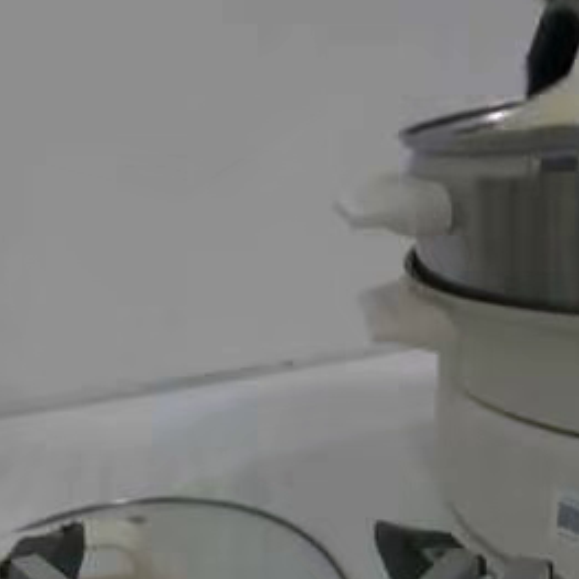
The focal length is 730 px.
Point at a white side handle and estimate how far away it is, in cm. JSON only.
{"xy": [399, 205], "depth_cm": 34.0}
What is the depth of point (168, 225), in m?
0.671
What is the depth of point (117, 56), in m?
0.623
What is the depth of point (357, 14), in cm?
60.9
